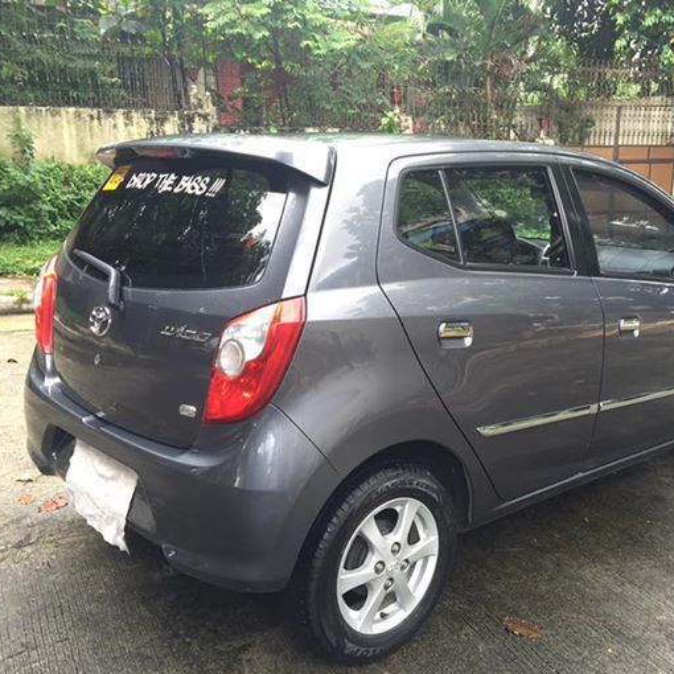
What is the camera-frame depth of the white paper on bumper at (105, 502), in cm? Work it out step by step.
Opposite edges: (77, 440), (127, 551)
Actual size parallel to the image plane ~ 39.3 cm
Size in the image = sqrt((127 - 77)**2 + (551 - 440)**2) = 122 px
Focal length ~ 780 px
Distance = focal length * actual size / size in the image = 780 * 39.3 / 122 = 251.3 cm
